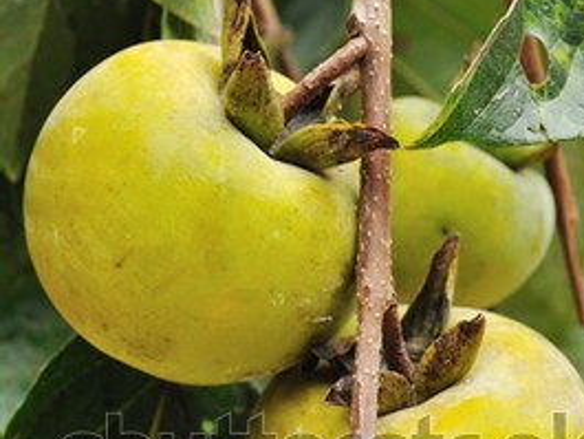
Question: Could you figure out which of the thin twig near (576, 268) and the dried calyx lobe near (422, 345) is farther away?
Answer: the thin twig

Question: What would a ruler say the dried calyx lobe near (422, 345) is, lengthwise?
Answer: about 1.3 inches

